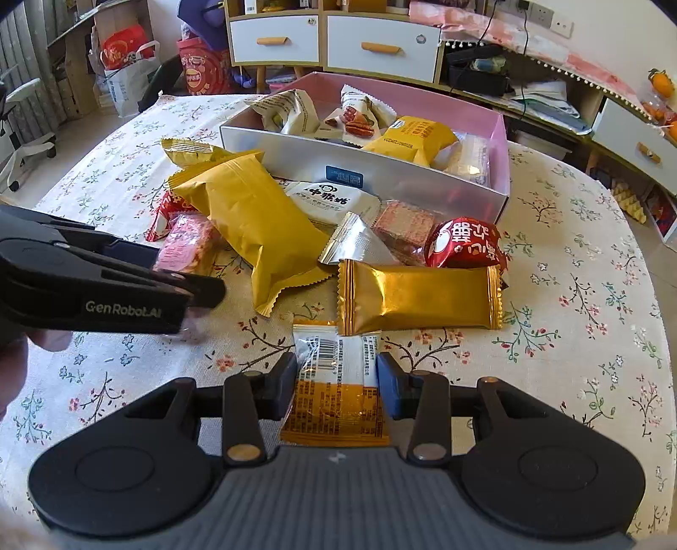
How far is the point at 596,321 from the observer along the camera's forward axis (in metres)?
0.185

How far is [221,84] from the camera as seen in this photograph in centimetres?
112.5

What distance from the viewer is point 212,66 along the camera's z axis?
1.039 m

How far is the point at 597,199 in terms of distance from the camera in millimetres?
287

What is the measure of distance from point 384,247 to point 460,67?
0.920 m

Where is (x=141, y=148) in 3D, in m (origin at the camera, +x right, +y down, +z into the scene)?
(-0.266, -0.191, 0.339)

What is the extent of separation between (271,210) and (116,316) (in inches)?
4.22

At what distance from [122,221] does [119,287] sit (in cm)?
21.4

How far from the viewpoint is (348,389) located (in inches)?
5.24

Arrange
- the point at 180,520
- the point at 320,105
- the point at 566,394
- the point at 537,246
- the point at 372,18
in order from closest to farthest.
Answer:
the point at 180,520 → the point at 566,394 → the point at 537,246 → the point at 320,105 → the point at 372,18

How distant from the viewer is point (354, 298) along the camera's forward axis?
17.3 centimetres

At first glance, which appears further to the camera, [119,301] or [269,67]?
[269,67]

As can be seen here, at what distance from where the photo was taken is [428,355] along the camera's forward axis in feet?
0.569

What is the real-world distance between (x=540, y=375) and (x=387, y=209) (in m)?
0.153

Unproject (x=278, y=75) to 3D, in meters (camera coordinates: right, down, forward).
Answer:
(-0.226, -0.832, 1.019)

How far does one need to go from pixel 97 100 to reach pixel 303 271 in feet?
7.070

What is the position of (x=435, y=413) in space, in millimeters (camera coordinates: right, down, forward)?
(25, 31, 71)

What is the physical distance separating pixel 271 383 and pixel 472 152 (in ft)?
0.888

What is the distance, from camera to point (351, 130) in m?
0.277

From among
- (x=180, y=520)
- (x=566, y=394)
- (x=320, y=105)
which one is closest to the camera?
(x=180, y=520)

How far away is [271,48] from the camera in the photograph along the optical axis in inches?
34.36

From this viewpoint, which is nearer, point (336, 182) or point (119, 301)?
point (119, 301)

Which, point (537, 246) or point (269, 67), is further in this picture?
point (269, 67)
